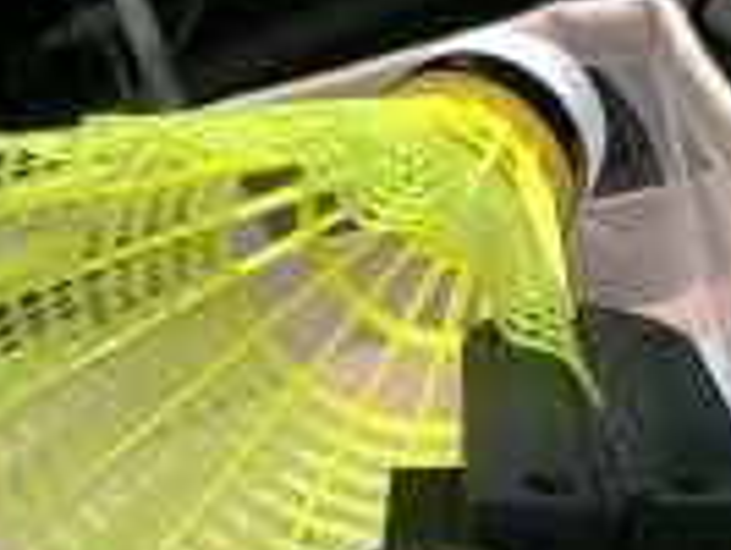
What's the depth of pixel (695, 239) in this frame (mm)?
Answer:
198 mm
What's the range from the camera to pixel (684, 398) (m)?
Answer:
0.097 m
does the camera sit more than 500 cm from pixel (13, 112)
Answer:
No
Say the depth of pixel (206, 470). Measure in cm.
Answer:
15.9 cm
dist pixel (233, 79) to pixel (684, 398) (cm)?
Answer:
182.8 cm
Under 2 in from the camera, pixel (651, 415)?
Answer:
No
